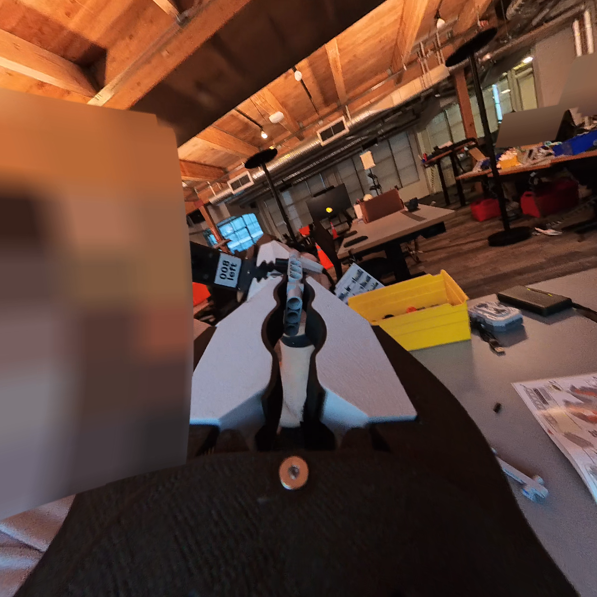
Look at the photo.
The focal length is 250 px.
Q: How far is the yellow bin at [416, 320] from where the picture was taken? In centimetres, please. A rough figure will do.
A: Approximately 55 cm
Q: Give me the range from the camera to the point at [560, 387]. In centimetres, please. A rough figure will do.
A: Approximately 37 cm
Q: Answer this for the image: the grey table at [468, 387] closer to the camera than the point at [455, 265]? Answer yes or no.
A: Yes
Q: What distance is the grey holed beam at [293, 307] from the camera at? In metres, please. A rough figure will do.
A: Approximately 0.12 m
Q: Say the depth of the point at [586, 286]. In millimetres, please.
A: Approximately 548 mm
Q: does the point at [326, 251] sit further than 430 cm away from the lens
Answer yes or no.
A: No
